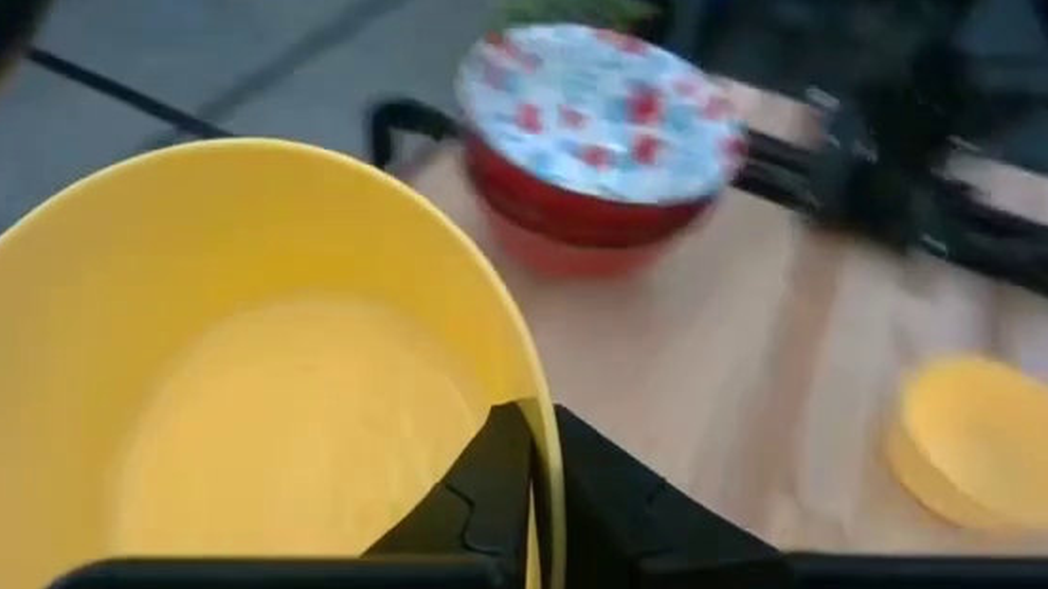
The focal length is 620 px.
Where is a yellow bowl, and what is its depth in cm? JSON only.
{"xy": [988, 434], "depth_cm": 41.6}
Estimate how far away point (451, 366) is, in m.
0.130
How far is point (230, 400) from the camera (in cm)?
14.0
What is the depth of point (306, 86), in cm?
213.8
